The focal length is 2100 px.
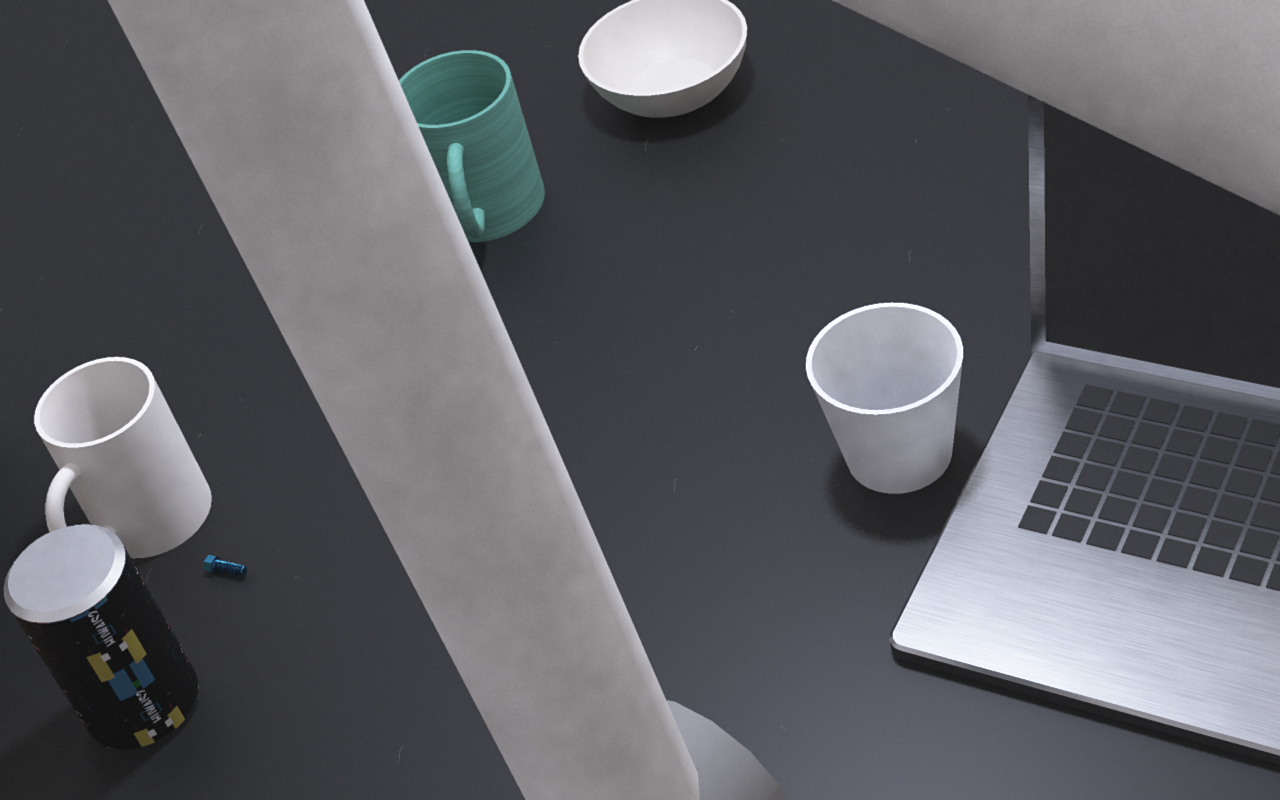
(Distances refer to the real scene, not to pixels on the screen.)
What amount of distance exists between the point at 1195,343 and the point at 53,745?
26.53 inches

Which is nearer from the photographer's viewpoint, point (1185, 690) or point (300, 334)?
point (300, 334)

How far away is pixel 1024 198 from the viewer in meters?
1.335

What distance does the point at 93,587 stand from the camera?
42.63 inches

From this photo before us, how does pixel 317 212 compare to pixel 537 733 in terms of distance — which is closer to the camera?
pixel 317 212

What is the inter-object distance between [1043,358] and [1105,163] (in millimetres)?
140

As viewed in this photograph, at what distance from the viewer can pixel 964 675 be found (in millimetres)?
1084

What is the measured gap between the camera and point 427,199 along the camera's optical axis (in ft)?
2.201

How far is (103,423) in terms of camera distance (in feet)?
4.180

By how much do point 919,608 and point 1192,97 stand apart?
2.221 ft

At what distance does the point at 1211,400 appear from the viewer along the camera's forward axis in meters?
1.171

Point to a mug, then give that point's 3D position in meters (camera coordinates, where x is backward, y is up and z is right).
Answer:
[478, 145], at (-1.356, 0.164, -0.104)

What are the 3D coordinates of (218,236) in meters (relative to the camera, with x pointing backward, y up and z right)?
(-1.470, 0.114, -0.294)

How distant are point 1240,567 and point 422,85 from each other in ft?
2.061

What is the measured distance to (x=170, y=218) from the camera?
1.495 m

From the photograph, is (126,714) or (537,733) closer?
(537,733)

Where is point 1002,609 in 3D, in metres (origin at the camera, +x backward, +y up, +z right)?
(-1.098, -0.109, 0.189)

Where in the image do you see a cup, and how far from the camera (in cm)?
[886, 377], 120.5 cm

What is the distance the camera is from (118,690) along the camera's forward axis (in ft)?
3.678
